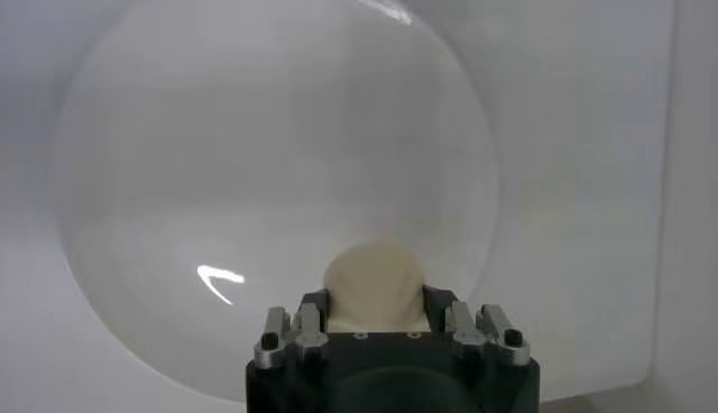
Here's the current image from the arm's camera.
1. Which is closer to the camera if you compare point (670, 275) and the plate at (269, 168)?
The plate at (269, 168) is closest.
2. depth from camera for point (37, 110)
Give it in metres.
I'd estimate 0.249 metres.
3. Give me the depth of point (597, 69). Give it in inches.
That's 12.6 inches.
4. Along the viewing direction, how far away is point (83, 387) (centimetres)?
Looks like 27.4 centimetres.
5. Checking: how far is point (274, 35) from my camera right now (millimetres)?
260 millimetres.
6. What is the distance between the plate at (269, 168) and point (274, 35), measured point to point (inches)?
That's roughly 3.7 inches.
